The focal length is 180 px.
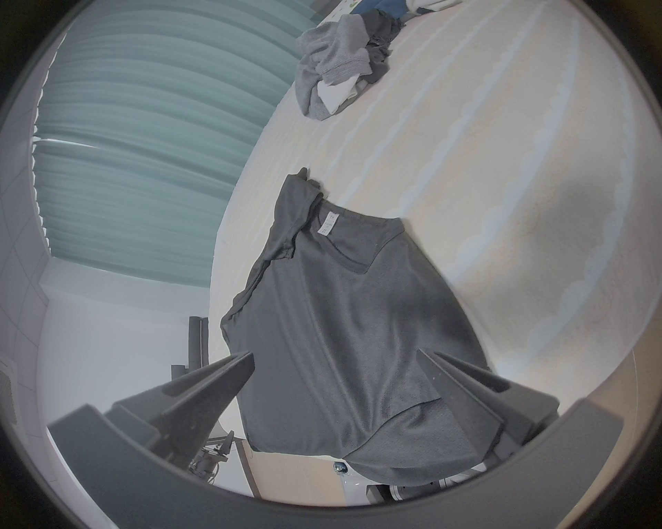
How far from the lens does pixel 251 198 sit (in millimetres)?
600

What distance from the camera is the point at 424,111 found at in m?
0.14

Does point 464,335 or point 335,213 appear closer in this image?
point 464,335

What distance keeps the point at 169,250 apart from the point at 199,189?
890 mm

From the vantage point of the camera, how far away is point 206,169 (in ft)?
3.96

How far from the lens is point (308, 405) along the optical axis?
191mm

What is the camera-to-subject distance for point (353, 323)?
169 millimetres

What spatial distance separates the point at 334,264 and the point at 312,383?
14.9 cm

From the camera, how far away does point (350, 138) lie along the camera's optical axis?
229 millimetres

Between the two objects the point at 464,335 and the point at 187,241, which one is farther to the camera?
the point at 187,241

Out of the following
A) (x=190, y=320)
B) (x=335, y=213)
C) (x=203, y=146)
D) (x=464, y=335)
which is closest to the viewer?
(x=464, y=335)

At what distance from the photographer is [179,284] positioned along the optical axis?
6.620ft

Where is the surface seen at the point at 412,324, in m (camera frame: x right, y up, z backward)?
(0.063, -0.046, -0.126)

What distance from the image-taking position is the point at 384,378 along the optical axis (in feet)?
0.43

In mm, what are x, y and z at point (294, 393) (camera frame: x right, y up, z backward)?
(-50, -180, -214)

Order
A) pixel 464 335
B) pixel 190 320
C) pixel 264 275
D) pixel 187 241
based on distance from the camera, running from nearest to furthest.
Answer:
pixel 464 335, pixel 264 275, pixel 187 241, pixel 190 320

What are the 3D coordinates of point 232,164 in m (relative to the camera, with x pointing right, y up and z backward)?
(-0.826, 0.850, -1.274)

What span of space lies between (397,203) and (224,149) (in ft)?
5.27

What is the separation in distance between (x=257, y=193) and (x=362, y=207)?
48.5cm

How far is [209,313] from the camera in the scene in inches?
37.02

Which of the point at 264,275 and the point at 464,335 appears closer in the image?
the point at 464,335

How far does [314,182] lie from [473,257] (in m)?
0.23

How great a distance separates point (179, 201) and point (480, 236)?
2.01 m
